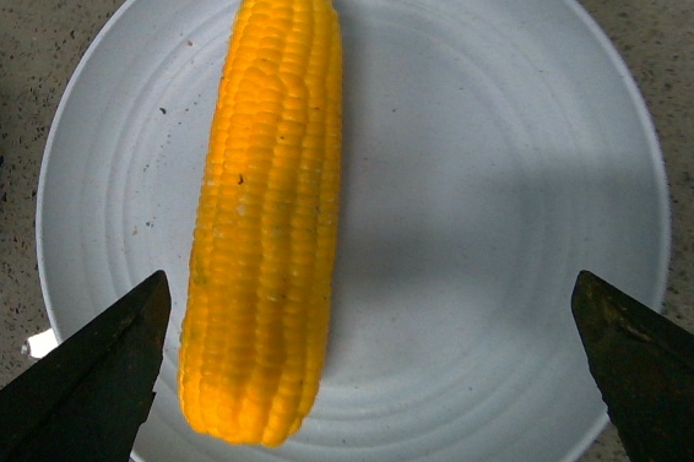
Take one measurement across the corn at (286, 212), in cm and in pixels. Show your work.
Actual size ≈ 4.6 cm
Edge pixels: (199, 202), (338, 218)
Apparent size = √((338 - 199)² + (218 - 202)²) = 140 px
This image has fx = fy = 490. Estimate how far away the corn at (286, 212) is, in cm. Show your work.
Distance = focal length × actual size / apparent size = 490 × 4.6 / 140 = 16.1 cm
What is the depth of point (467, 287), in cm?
18.1
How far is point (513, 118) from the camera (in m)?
0.183
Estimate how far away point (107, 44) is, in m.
0.190
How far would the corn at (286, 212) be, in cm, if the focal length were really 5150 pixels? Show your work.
Distance = focal length × actual size / apparent size = 5150 × 4.6 / 140 = 169.2 cm
